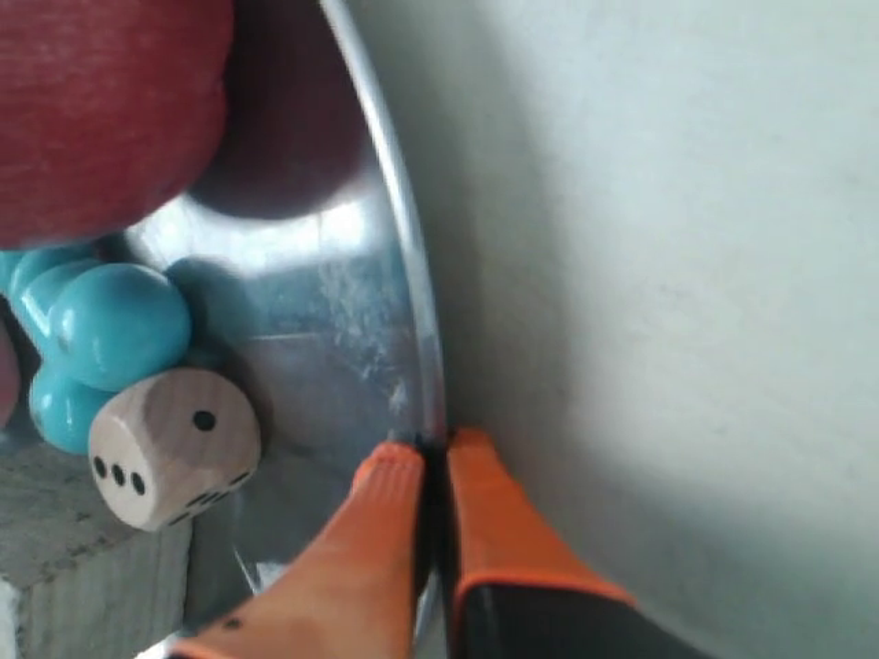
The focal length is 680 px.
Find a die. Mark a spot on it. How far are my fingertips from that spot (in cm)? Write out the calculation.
Where the fingertips would meet: at (434, 481), depth ≈ 12.0 cm
Die: at (172, 448), depth ≈ 14.2 cm
Ahead = object depth - fingertip depth = 14.2 - 12.0 = 2.2 cm
Right of the fingertips ≈ -5.5 cm
Down from the fingertips ≈ -0.1 cm
Straight-line distance = sqrt(ahead^2 + right^2 + down^2) = sqrt(2.2^2 + (-5.5)^2 + (-0.1)^2) = 5.9 cm
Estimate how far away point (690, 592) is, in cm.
10.9
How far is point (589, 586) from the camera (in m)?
0.072
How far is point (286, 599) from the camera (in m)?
0.068
